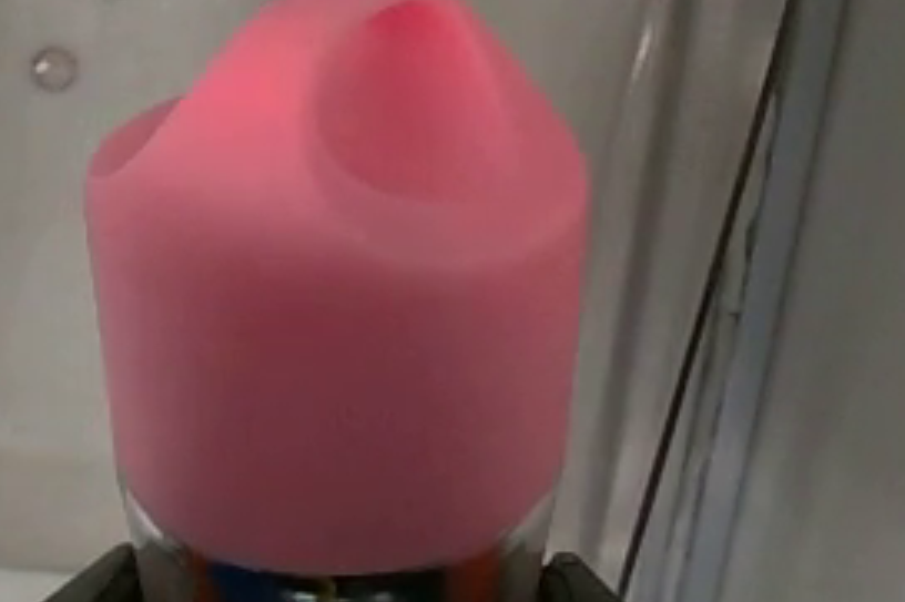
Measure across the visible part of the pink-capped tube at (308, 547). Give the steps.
Actual span ≈ 4.0 cm
Opposite edges: (141, 547), (540, 547)
Span in pixels = 540 - 141 = 399 px
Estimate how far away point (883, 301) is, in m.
0.286
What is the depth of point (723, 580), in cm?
33.2
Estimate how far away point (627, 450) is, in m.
0.309
